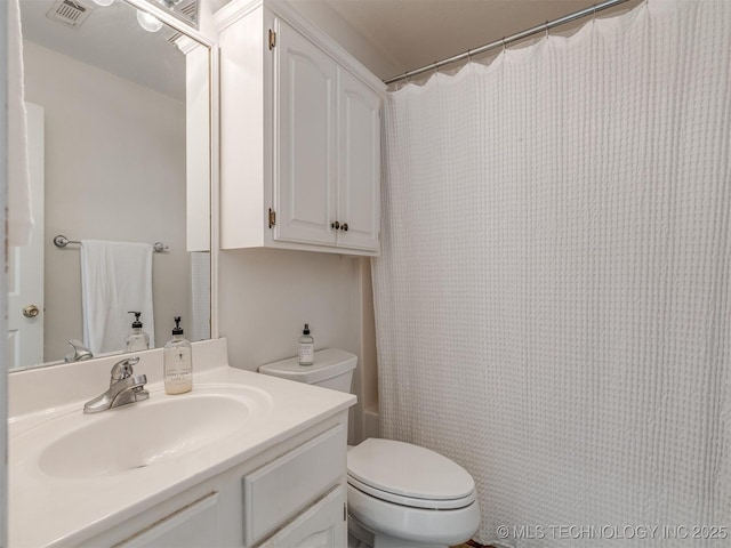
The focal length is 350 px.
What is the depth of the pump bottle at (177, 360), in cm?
96.7
